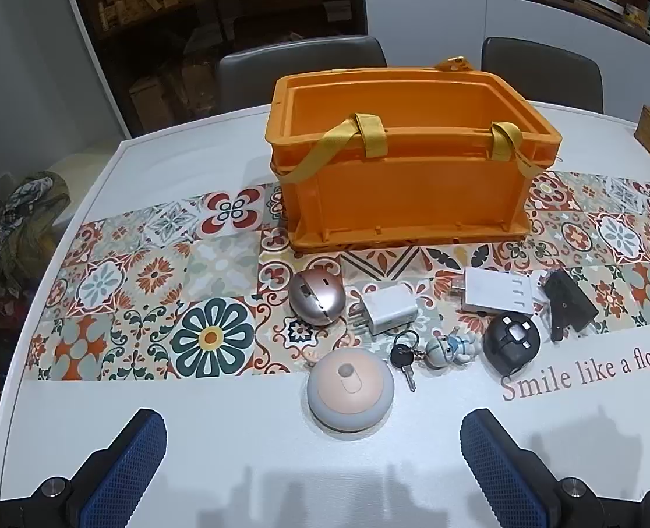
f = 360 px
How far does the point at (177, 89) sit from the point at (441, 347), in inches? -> About 50.7 in apart.
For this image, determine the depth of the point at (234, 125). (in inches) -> The depth is 26.4 in.
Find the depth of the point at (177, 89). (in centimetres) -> The point at (177, 89) sits about 114.1 cm away.
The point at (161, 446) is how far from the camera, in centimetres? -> Close to 9.5 cm.
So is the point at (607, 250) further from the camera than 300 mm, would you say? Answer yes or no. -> Yes
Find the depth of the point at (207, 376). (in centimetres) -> Somewhere near 32.0 cm.
